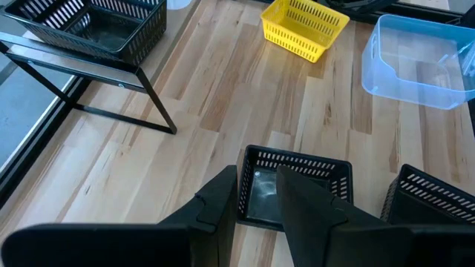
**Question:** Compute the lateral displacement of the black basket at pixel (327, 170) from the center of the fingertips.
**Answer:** right by 125 mm

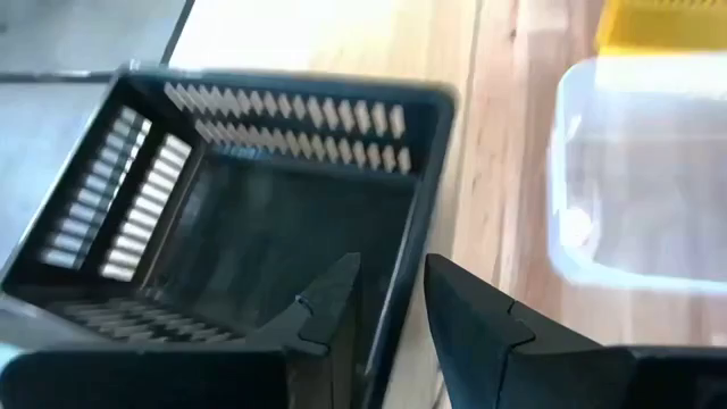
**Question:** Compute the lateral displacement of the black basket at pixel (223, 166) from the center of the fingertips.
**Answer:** left by 91 mm

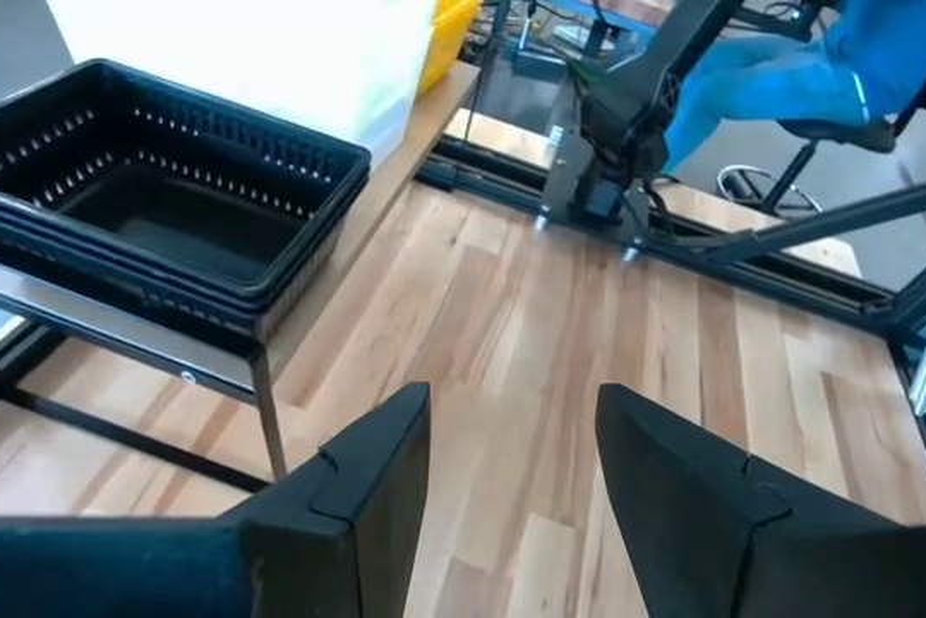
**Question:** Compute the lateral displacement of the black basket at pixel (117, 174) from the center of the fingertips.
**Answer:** left by 208 mm

